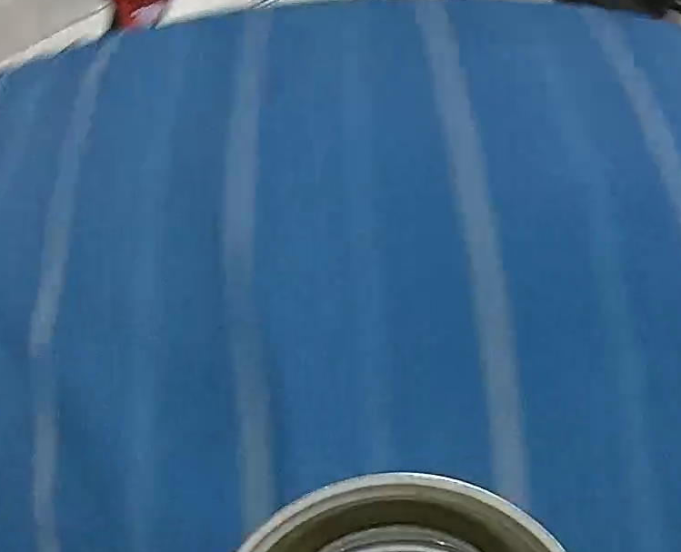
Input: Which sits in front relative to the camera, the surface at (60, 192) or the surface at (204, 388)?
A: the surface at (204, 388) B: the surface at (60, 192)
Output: A
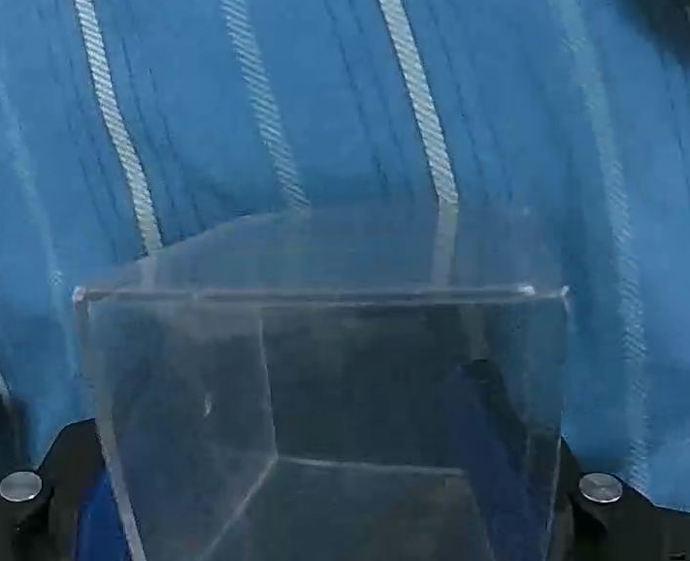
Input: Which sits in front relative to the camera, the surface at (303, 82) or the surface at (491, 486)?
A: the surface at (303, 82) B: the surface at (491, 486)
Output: B
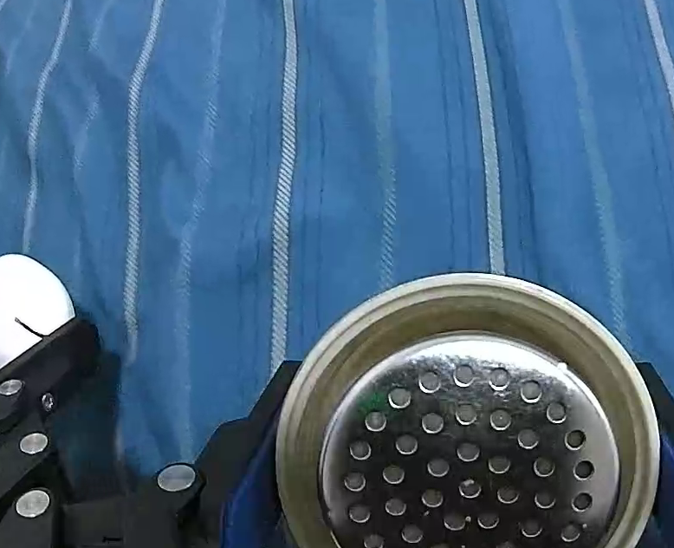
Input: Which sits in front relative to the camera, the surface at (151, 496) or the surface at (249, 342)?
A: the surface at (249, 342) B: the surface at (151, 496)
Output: B
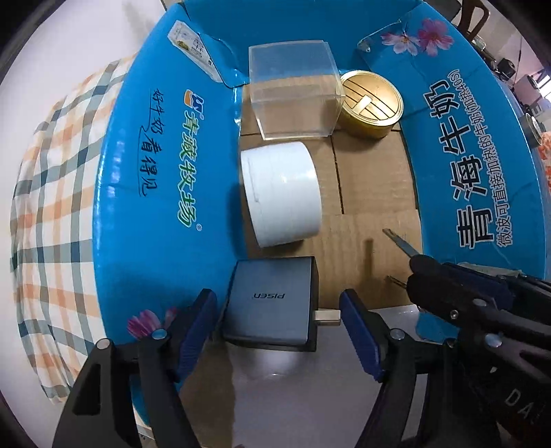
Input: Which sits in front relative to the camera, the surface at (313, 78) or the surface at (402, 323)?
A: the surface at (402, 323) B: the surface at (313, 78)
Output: B
